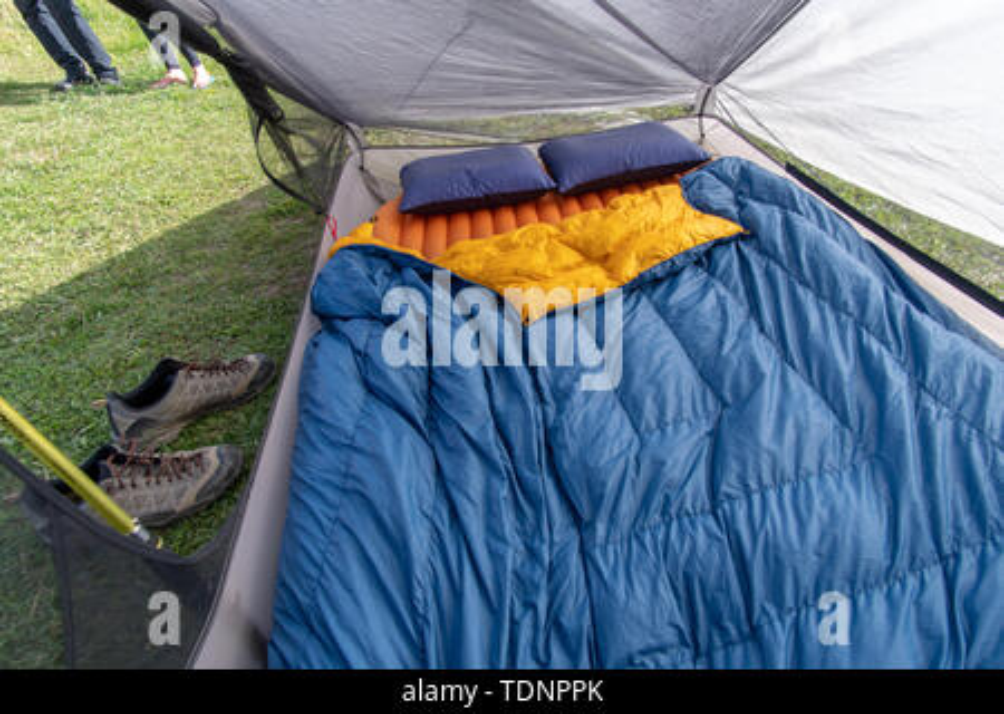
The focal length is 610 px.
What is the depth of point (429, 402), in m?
0.96
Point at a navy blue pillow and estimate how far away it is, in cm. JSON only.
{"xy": [619, 157], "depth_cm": 144.6}
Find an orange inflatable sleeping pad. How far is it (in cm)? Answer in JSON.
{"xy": [487, 219], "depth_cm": 141.2}
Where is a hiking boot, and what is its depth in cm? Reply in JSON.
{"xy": [184, 398], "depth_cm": 116.7}
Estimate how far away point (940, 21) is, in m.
1.06
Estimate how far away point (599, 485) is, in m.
0.83
